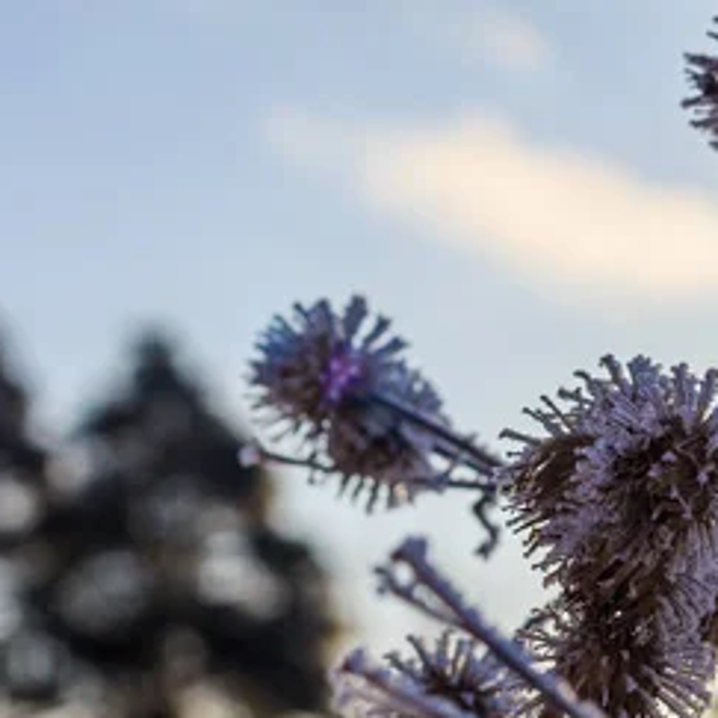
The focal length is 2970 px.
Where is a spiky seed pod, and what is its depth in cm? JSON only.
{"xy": [663, 489], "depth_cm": 36.5}
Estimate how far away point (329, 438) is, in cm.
48.0
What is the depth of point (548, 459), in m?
0.381
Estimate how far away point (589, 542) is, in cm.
37.2
